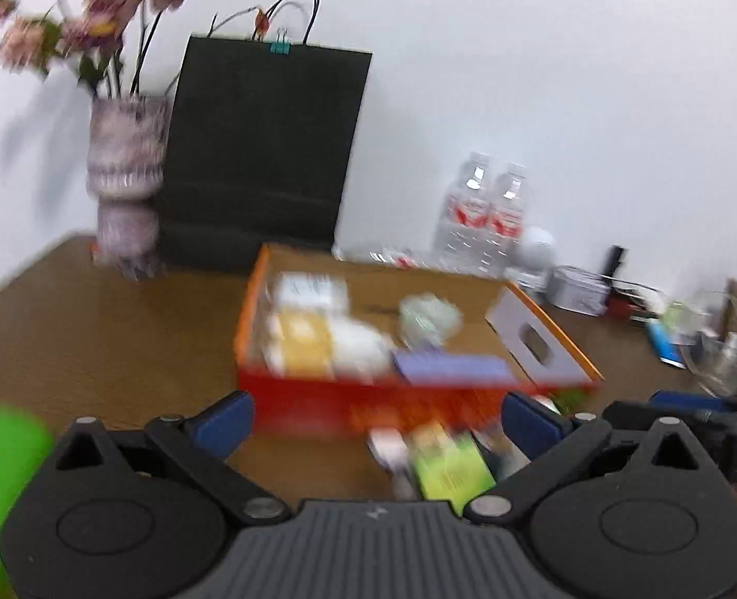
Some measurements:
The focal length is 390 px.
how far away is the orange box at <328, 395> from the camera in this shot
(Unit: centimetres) 27.5
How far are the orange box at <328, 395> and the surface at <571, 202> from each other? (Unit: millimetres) 614
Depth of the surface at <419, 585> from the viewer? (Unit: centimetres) 4.2
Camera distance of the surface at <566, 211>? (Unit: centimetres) 65.9
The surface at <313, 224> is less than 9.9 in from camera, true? Nope.
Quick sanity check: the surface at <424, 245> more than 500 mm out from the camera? Yep.
